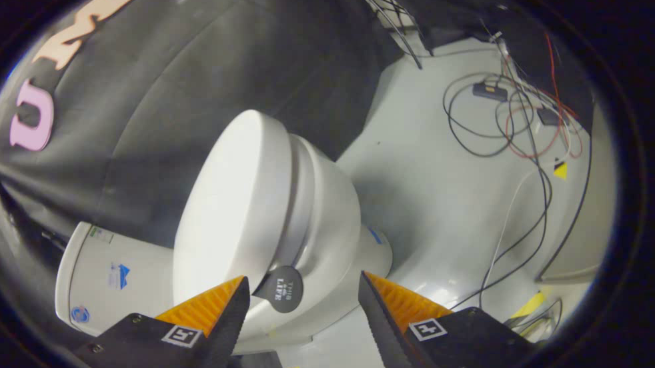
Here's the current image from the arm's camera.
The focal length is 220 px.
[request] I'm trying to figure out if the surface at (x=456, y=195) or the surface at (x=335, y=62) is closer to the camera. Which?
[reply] The surface at (x=456, y=195).
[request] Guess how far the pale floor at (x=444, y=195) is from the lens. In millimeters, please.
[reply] 578 millimetres.
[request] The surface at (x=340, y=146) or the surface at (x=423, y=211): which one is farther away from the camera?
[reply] The surface at (x=340, y=146).
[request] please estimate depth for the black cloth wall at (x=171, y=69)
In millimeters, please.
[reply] 429 millimetres.
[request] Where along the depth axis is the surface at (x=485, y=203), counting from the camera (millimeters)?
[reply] 483 millimetres.
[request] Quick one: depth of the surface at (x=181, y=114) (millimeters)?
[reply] 525 millimetres.
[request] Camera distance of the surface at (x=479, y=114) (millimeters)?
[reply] 598 millimetres.
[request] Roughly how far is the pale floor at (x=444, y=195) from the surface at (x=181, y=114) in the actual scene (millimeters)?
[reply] 832 millimetres.
